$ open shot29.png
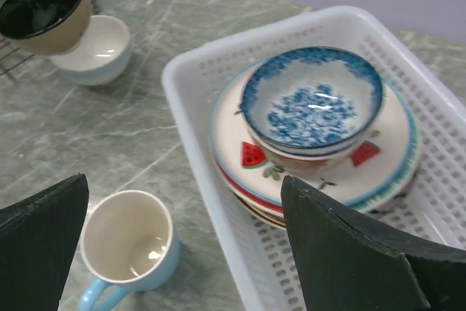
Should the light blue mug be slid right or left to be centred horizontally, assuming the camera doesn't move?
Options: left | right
right
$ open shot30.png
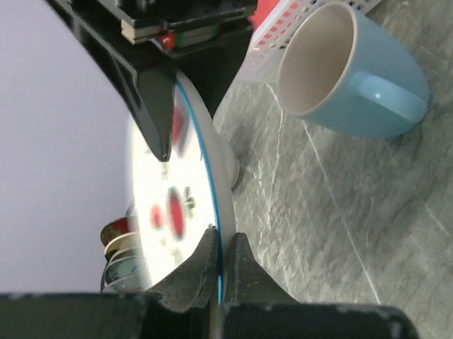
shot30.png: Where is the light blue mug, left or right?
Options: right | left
right
